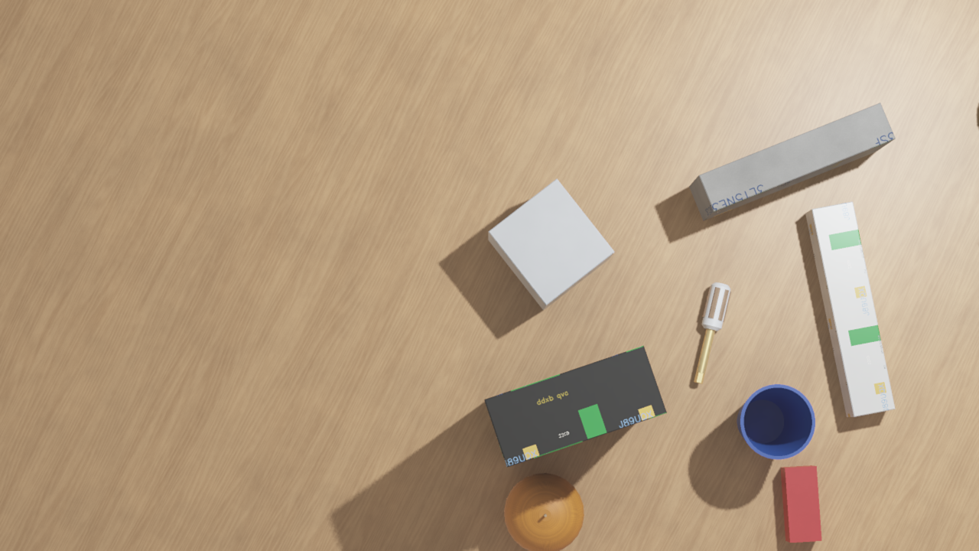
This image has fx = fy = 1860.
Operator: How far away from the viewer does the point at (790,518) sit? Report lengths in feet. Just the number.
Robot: 5.8
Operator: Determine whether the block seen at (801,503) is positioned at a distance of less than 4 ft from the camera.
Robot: No.
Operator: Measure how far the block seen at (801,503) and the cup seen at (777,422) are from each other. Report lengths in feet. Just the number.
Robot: 0.3
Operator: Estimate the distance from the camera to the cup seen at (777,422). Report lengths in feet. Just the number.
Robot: 5.9
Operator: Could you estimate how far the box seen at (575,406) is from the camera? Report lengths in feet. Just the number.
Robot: 5.2
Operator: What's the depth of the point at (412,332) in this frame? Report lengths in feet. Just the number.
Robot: 5.9
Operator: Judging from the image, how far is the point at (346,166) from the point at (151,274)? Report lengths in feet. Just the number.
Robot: 0.7
